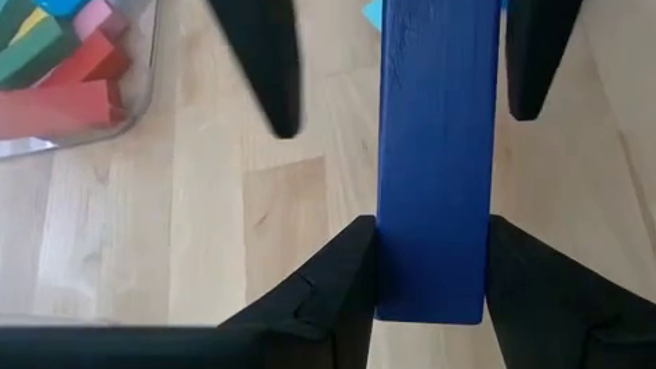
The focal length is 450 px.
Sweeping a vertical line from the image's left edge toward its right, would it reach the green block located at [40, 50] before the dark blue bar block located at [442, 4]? yes
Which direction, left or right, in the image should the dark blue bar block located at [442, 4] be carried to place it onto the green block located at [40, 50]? left
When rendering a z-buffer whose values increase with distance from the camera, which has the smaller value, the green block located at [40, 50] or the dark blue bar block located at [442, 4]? the dark blue bar block
